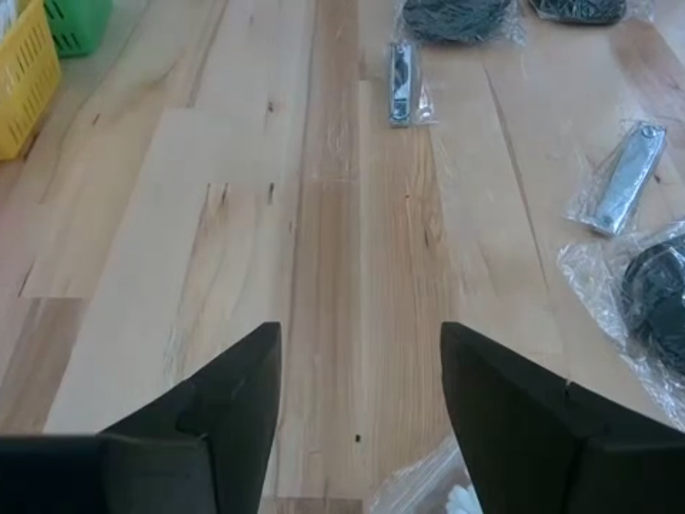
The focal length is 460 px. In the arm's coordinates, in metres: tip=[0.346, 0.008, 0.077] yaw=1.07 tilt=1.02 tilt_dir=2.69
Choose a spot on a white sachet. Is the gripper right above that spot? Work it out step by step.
White sachet: pixel (438, 484)
Spot straight below the gripper: (369, 451)
Gap right in the picture: about 0.025 m
Gap up in the picture: about -0.012 m
Picture right, in the arm's axes = (cos(yaw), sin(yaw)) = (cos(1.07), sin(1.07)) = (0.480, 0.877)
Picture up, in the arm's axes = (-sin(yaw), cos(yaw)) = (-0.877, 0.480)
Move = gap right * picture right + gap up * picture up = 0.025 * (0.480, 0.877) + (-0.012) * (-0.877, 0.480) = (0.023, 0.016) m
Goal = tip + move = (0.346, 0.008) + (0.023, 0.016) = (0.369, 0.024) m
Distance to move = sqrt(0.023^2 + 0.016^2) = 0.028 m
Lined up (within 0.02 m)? 0.028 >= 0.02, so no
